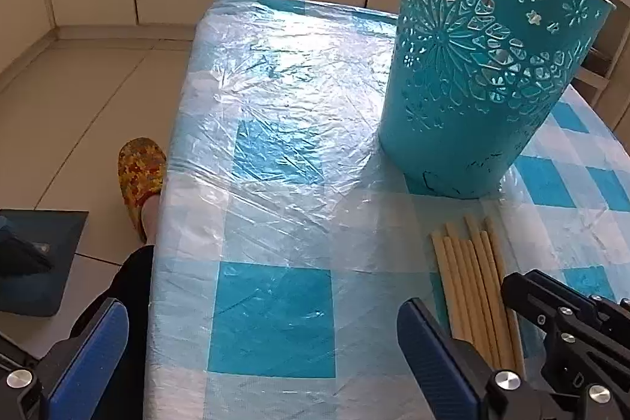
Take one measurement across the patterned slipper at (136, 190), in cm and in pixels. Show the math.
Actual size ~ 15.9 cm
Edge pixels: (131, 221), (145, 137)
Size in pixels = sqrt((145 - 131)**2 + (221 - 137)**2) = 85 px
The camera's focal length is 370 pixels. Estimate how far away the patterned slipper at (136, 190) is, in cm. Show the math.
Depth = focal length * actual size / size in pixels = 370 * 15.9 / 85 = 69.2 cm
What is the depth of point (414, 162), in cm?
21.9
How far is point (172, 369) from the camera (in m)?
0.143
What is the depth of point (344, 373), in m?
0.146
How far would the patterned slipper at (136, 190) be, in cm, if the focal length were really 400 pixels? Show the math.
Depth = focal length * actual size / size in pixels = 400 * 15.9 / 85 = 74.8 cm
